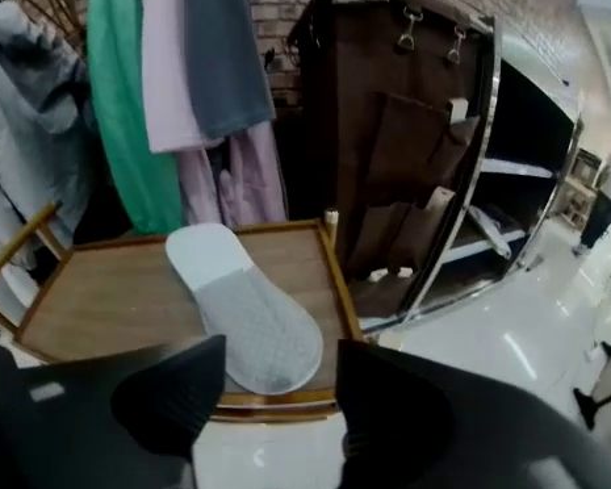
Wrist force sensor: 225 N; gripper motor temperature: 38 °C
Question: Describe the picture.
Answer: A dark gripper reaches toward a white slipper on a wood-framed surface, with hanging clothes, a dark brown hanging with pockets and shelves behind it on a shiny white floor.

Question: Of the two, the point at x=451, y=350 and the point at x=137, y=343, which one is farther back?
Answer: The point at x=451, y=350.

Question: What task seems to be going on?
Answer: The gripper seems to be picking up or placing a white slipper on a wooden surface.

Question: I'm trying to tell which is farther from the camera, the slipper at x=247, y=316 or the point at x=214, y=184.
Answer: The point at x=214, y=184.

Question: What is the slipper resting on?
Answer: A wood-framed brown surface

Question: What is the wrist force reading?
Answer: 225 N

